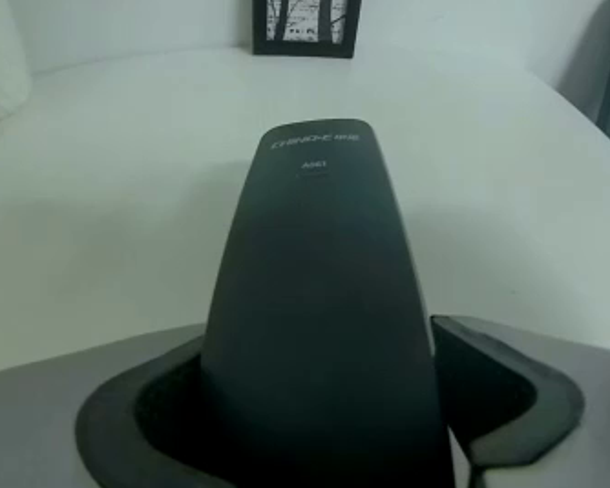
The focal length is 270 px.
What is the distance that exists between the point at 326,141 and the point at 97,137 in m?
0.181

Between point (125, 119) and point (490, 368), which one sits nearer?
point (490, 368)

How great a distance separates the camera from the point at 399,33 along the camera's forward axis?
0.259m

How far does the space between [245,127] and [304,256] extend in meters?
0.141

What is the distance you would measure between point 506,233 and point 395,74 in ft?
0.658

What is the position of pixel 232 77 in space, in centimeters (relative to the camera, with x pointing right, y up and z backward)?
(-6.9, 14.6, -21.7)

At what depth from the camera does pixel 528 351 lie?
0.066 meters

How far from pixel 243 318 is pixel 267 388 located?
0.068 feet

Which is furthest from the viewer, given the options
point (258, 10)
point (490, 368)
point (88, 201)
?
point (258, 10)

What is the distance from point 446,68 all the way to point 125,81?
35.7cm

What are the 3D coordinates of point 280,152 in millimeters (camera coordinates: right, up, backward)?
(-11, 37, -109)

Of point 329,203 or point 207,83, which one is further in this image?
point 207,83

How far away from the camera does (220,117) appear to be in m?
0.191

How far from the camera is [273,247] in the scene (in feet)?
0.302

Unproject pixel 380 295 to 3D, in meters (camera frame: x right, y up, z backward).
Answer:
(0.022, -0.016, -0.080)

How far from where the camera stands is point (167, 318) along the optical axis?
0.413 ft

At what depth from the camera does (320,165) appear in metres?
0.101

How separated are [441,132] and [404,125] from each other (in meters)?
0.034

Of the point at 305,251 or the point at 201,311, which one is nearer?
the point at 305,251

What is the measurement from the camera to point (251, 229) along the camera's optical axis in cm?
9.9

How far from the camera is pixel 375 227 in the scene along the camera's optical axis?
9.1cm

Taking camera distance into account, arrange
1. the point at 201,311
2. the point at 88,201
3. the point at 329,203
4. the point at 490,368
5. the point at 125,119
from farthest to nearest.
the point at 125,119 > the point at 88,201 > the point at 201,311 > the point at 329,203 > the point at 490,368

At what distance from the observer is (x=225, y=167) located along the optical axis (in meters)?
0.170
